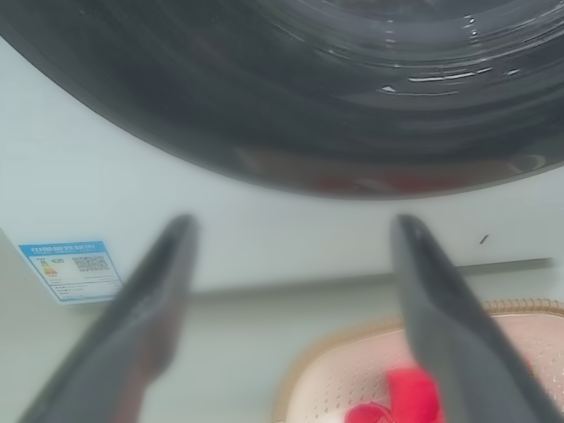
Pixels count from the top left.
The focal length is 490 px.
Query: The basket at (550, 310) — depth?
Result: approx. 40.1 cm
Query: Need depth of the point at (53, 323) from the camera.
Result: approx. 52.8 cm
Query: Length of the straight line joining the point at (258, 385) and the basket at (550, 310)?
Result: approx. 27.9 cm
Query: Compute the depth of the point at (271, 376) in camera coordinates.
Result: approx. 50.9 cm
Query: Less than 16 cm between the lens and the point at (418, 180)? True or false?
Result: false
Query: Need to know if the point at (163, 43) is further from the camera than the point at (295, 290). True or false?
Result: false
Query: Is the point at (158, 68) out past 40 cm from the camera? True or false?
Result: false
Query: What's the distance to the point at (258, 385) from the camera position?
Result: approx. 50.3 cm
